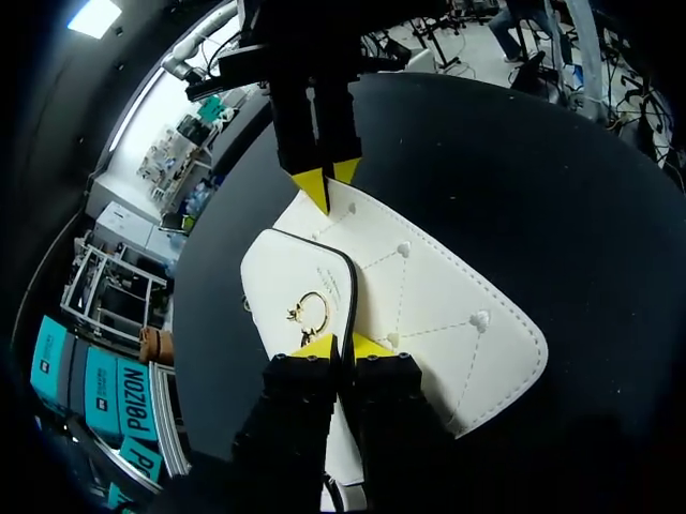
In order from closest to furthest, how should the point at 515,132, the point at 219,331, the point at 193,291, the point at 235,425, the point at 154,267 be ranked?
the point at 515,132 < the point at 235,425 < the point at 219,331 < the point at 193,291 < the point at 154,267

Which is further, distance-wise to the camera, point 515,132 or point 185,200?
point 185,200

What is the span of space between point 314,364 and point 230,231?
0.341m

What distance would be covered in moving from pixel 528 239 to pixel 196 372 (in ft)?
1.423

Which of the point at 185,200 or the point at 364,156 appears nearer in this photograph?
the point at 364,156

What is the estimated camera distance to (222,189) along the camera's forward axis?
20.58 inches

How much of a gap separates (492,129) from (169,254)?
173.41 inches

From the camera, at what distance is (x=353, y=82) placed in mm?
334

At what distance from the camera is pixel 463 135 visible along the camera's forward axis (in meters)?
0.157

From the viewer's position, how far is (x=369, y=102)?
0.266 metres

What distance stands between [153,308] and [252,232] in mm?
3753

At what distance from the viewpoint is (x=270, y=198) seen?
0.307 meters

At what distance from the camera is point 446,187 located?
5.98 inches

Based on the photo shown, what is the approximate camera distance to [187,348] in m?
0.321

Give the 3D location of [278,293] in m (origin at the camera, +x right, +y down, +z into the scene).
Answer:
(-0.048, 0.029, 0.162)

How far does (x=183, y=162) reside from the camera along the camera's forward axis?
349.8cm

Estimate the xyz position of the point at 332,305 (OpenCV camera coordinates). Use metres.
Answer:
(-0.005, 0.028, 0.124)

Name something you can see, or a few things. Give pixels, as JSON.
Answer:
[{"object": "gold ring clasp", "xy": [311, 315]}]
